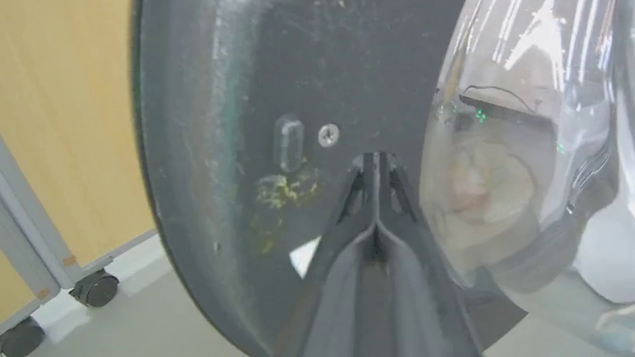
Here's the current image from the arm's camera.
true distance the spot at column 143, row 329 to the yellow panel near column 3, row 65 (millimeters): 480
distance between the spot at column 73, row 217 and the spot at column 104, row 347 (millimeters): 235
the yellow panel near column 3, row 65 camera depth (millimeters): 605
